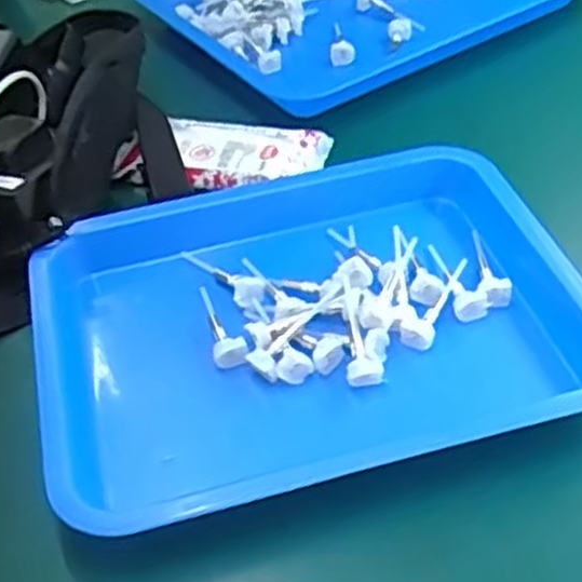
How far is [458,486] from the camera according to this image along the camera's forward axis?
39.8 cm

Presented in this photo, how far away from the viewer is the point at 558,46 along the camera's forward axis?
70.5 cm

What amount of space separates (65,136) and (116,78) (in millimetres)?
60

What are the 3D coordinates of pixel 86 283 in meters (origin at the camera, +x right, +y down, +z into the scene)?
(-0.124, -0.004, 0.524)

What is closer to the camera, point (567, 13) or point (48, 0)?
point (567, 13)

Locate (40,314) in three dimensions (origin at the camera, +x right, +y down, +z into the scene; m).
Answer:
(-0.140, 0.014, 0.484)

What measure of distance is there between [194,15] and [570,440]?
1.606ft

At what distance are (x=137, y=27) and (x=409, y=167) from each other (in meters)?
0.231

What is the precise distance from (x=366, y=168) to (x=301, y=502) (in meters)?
0.239

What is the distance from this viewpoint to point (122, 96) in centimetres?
59.1

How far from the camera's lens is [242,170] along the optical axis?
57.9 centimetres

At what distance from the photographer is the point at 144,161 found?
596mm

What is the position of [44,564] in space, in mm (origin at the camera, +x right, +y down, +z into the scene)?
(-114, 126, 393)

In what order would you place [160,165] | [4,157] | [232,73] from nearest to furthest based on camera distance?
[4,157]
[160,165]
[232,73]

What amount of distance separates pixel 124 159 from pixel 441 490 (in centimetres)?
33.0

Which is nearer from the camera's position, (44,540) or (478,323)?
(44,540)

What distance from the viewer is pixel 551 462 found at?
0.407 m

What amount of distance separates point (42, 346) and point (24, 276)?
0.177 feet

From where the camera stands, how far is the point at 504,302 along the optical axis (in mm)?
475

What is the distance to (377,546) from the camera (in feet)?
1.220

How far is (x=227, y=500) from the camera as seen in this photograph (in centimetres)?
37.2

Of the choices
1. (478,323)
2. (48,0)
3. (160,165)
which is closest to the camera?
(478,323)

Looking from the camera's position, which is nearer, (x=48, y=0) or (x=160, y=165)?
(x=160, y=165)
